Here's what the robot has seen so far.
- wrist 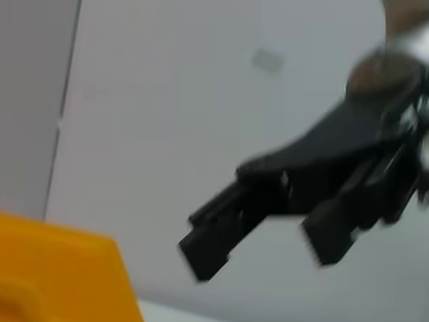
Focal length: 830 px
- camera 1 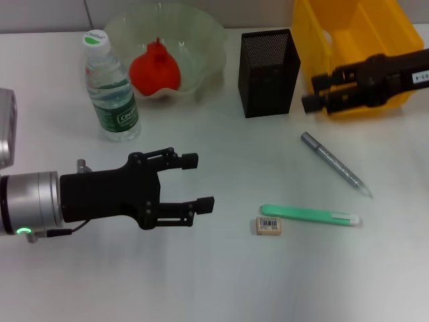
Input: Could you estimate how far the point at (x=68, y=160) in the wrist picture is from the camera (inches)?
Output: 34.3 inches
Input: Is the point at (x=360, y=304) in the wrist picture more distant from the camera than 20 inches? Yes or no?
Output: yes
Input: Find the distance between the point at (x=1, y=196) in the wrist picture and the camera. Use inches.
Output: 31.1 inches
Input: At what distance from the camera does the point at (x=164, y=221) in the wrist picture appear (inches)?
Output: 33.8 inches
